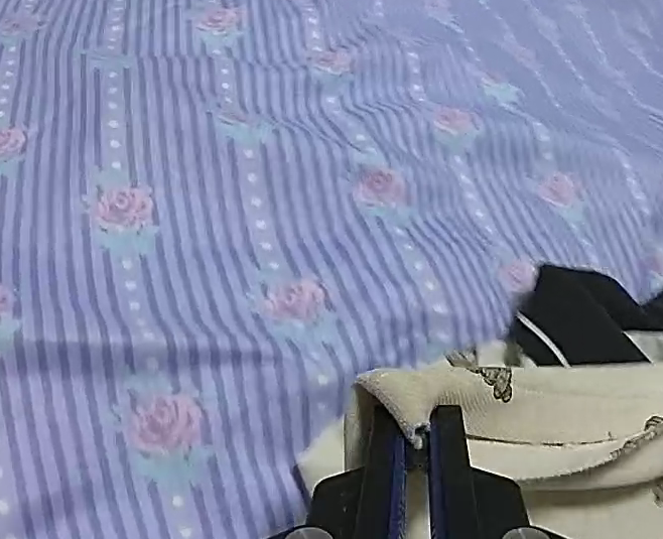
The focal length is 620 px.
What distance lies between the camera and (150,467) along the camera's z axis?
0.16 metres

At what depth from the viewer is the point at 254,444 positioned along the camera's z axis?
177 millimetres

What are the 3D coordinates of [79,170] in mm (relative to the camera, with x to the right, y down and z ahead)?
(-95, -36, 217)

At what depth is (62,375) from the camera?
0.17 metres

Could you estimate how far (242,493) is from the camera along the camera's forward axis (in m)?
0.17

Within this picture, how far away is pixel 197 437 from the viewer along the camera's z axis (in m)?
0.17

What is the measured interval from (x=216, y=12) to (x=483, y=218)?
175mm

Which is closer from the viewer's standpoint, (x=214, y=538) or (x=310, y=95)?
(x=214, y=538)

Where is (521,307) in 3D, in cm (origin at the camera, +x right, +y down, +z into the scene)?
(7.3, 1.5, 23.2)

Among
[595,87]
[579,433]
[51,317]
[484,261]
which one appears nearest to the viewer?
[579,433]

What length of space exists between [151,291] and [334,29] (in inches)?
7.54

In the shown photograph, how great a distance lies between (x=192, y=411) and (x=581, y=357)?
0.14 metres

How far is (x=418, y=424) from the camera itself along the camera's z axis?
0.12 m

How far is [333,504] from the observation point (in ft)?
0.29

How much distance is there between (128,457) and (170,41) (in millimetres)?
198

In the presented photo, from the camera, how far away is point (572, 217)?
0.28 m

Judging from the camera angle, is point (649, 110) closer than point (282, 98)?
No

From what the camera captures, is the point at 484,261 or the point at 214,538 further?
the point at 484,261

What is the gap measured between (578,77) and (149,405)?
0.35m

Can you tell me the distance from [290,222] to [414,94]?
0.372ft

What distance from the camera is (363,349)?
0.20m

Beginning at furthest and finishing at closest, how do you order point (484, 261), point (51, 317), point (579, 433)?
point (484, 261), point (51, 317), point (579, 433)

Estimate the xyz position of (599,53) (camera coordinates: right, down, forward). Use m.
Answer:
(0.200, -0.166, 0.419)
